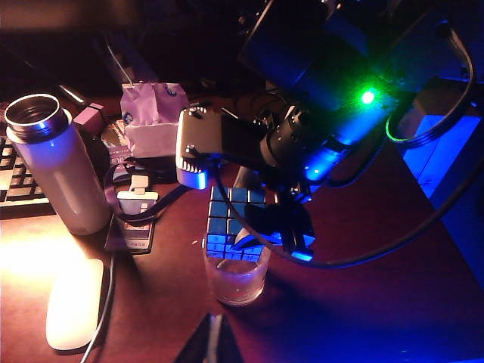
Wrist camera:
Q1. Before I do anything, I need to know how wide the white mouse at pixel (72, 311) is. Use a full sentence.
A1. Width-wise, the white mouse at pixel (72, 311) comes in at 6.1 centimetres.

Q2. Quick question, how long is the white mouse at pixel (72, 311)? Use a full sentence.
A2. The span of the white mouse at pixel (72, 311) along its longest direction is 10.5 centimetres.

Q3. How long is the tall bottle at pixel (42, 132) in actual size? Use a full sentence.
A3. Lengthwise, the tall bottle at pixel (42, 132) comes in at around 20.2 centimetres.

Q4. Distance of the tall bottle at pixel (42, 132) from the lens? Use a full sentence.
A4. The camera depth at the tall bottle at pixel (42, 132) is 36.1 centimetres.

